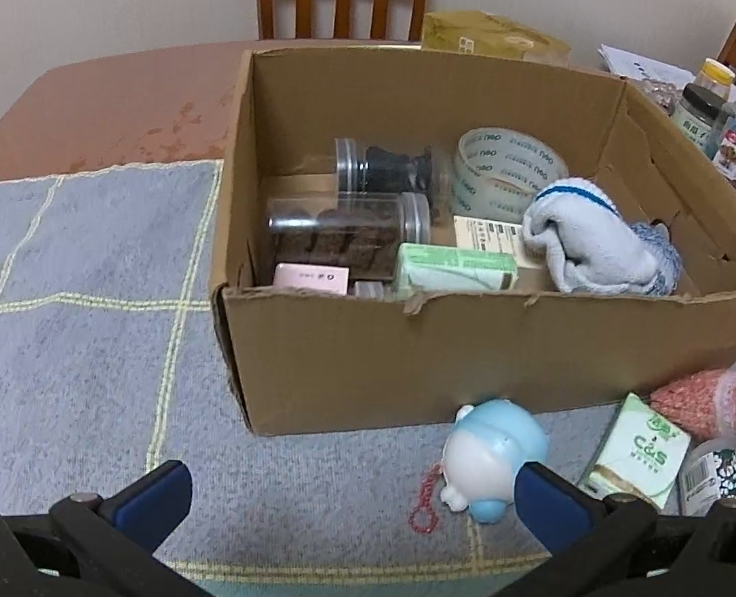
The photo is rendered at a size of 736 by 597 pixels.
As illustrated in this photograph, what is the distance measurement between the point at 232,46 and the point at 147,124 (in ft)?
0.693

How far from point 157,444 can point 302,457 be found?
0.073 metres

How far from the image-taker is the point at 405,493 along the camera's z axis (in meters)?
0.225

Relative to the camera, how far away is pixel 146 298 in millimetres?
289

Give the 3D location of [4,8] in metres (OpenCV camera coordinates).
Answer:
(-0.881, -0.753, 0.854)

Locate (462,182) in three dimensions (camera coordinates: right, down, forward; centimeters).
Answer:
(6.4, -7.9, 33.3)

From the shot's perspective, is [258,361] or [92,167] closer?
[258,361]

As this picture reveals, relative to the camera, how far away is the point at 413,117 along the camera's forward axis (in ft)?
1.141

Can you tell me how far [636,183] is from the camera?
348 millimetres

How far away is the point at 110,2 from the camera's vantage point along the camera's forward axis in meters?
0.932

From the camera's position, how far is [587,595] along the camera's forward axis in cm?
5.5

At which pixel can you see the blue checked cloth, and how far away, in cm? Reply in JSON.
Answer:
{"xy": [34, 325], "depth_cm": 26.6}

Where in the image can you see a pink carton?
[309, 279]

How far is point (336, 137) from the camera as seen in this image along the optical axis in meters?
0.354

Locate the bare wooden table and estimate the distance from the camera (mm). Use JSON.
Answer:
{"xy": [102, 101], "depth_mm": 469}

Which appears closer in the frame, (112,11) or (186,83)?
(186,83)

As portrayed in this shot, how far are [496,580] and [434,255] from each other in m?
0.164

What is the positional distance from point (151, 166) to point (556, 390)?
342 mm

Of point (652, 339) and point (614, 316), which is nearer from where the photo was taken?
point (614, 316)

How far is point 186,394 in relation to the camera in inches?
9.81

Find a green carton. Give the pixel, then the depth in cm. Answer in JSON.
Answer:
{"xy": [455, 268], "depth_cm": 25.8}
